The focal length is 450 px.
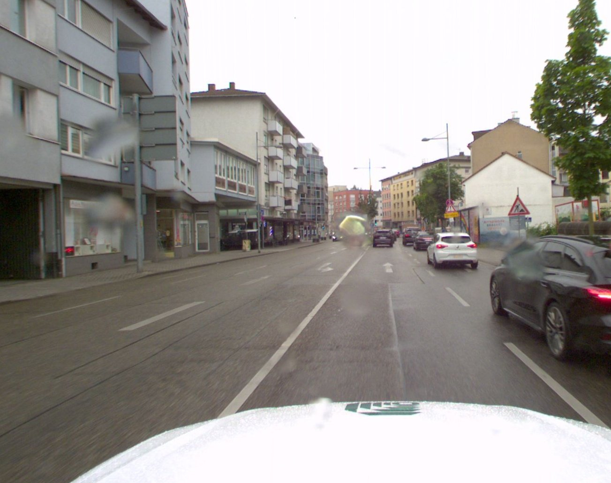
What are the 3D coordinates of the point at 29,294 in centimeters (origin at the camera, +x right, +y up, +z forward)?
(-839, -161, 1578)

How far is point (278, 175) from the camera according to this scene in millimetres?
51845

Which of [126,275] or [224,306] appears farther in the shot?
[126,275]

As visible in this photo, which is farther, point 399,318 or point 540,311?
point 399,318

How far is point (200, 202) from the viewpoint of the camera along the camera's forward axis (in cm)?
3748

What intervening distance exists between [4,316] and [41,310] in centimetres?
70

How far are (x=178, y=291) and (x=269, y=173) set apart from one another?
39276 mm

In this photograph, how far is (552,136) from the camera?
11.1 metres

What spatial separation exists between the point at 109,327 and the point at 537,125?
36.5 ft

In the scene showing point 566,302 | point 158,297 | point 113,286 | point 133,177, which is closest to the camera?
point 566,302

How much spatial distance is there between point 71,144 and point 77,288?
270 inches

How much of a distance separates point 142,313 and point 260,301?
2311mm

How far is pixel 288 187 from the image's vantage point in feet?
195

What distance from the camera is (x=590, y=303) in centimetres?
427

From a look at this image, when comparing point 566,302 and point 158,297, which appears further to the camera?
point 158,297

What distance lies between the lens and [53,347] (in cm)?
705

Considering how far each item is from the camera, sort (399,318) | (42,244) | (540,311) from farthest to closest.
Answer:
(42,244)
(399,318)
(540,311)

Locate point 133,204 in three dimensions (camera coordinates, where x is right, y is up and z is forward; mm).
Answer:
(-9246, 2040, 27038)

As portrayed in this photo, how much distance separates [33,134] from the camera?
724 inches

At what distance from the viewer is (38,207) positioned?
63.1 feet

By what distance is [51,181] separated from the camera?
18.9m

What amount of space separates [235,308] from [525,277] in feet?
18.7

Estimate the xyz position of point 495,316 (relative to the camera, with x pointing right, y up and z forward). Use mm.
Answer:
(3347, -1305, 7570)
